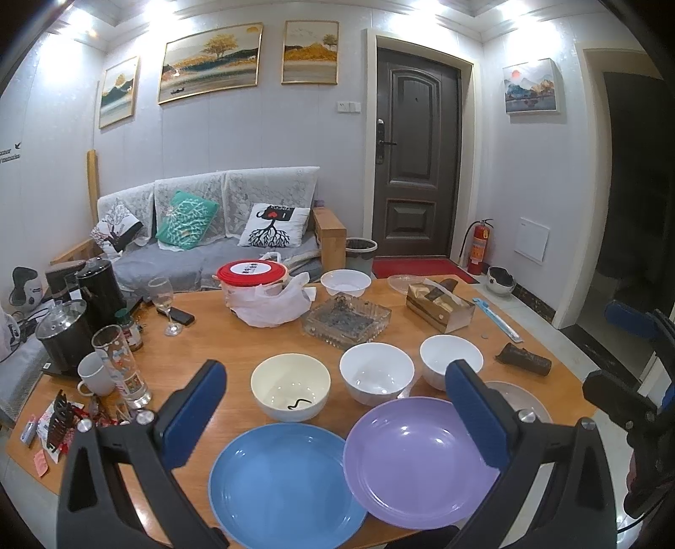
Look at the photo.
**Which is farther from the spot the photo was taken from, the grey sofa at (165,266) or the spot at pixel (461,206)?**
The spot at pixel (461,206).

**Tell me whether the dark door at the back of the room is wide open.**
No, it's closed.

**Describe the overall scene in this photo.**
A wooden table in a living room holds plates, bowls, glasses and assorted household items, with dark robotic gripper parts in the foreground. Behind it are a sofa with patterned cushions, framed landscape pictures on pale walls and a dark door.

**How far does the camera sit from the cream bowl at (291,387) in cm?**
40 centimeters.

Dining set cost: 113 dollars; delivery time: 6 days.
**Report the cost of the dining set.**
113 dollars

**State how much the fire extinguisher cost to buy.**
The photo can't show what the fire extinguisher cost.

**what depth is the blue plate at (287,485) at
I need it in cm.**
25 centimeters.

